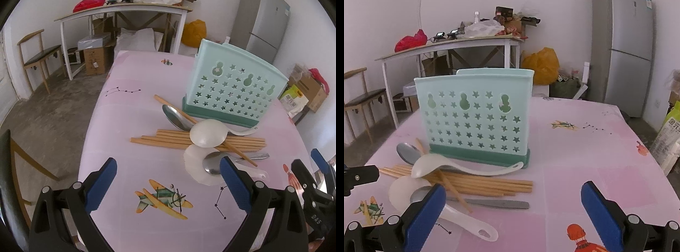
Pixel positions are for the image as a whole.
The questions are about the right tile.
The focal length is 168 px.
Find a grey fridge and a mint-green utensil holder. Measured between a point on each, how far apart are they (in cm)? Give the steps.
Grey fridge: pixel (622, 46), depth ≈ 123.6 cm
Mint-green utensil holder: pixel (474, 119), depth ≈ 23.7 cm
Gap in the image plane ≈ 149.8 cm
Depth gap = 123.6 - 23.7 = 99.9 cm
Total distance = √(gap in the image plane² + depth gap²) = √(149.8² + 99.9²) = 180.1 cm
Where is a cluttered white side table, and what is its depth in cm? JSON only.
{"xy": [465, 44], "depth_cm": 89.7}
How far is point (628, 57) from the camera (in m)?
1.28
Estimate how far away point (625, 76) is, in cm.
139.5
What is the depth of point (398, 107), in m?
1.67
